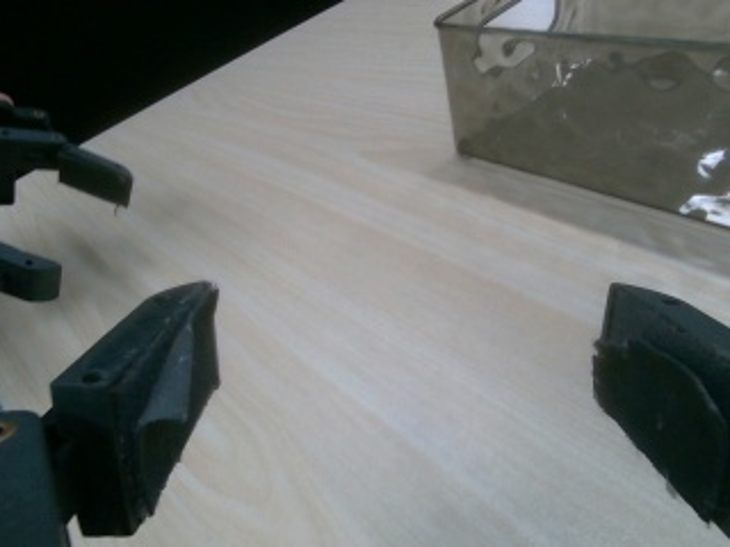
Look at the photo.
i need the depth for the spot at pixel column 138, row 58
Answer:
About 886mm
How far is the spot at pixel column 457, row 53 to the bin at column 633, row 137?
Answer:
About 94mm
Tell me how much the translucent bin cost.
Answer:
Can't tell from the photo.
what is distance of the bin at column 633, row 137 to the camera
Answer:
About 210mm
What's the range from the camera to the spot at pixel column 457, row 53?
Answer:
About 249mm
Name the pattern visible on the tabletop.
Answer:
Wood grain.
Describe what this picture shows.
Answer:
A pair of dark gripper jaws is open above a light wood-grain table, with a translucent greyish-brown bin at the upper right and parts of another dark gripper at the left.
